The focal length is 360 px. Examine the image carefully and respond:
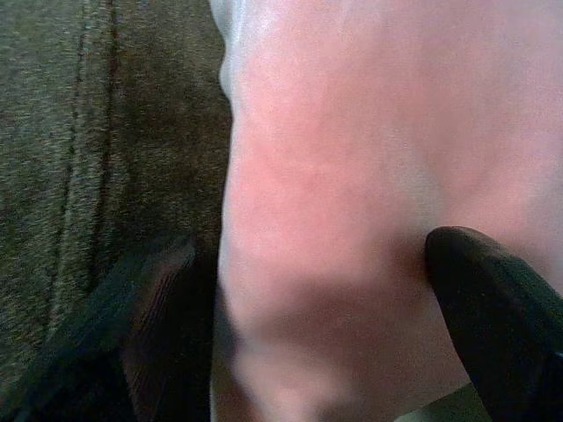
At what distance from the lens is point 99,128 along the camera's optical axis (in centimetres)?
10.5

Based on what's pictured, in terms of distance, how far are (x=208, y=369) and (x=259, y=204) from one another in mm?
47

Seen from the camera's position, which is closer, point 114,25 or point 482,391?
point 482,391

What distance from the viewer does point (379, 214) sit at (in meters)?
0.093

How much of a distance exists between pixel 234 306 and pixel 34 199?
0.193 ft

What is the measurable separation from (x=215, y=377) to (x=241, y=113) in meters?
0.072

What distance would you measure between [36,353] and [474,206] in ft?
0.370

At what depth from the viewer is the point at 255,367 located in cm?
9.6

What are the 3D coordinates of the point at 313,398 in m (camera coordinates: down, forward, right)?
(0.050, 0.096, 0.008)

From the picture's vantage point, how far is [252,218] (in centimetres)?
9.5

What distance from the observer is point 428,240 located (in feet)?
0.316

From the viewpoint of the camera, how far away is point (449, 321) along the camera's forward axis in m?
0.090

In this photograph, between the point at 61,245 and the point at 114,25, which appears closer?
the point at 61,245

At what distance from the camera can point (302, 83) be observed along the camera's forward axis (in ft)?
0.291

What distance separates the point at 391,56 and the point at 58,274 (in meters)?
0.095

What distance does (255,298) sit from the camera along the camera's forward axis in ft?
0.307

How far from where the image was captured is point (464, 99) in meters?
0.102

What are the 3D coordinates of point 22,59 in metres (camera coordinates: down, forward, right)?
(-0.045, 0.108, -0.077)

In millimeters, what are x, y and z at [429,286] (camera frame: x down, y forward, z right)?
(21, 99, 40)

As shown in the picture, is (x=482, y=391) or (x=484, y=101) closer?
(x=482, y=391)
